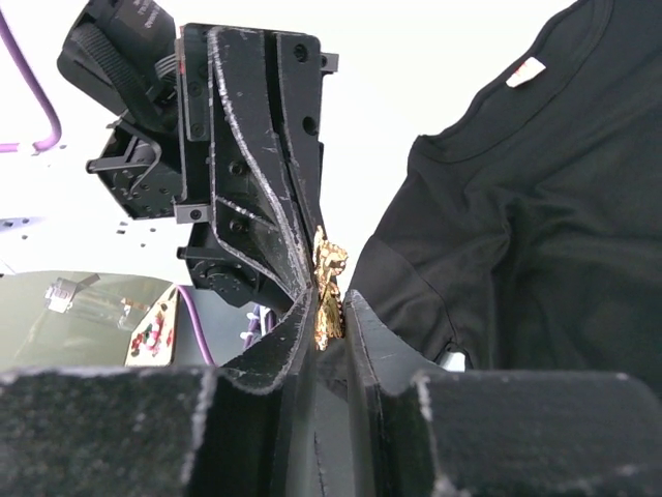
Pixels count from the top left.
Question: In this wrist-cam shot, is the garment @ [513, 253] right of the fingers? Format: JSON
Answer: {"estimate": true}

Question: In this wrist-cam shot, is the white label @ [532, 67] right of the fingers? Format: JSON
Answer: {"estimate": true}

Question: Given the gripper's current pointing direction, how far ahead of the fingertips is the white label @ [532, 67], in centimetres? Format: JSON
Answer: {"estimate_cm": 27.8}

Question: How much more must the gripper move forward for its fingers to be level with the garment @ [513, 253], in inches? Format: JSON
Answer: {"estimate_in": 4.1}

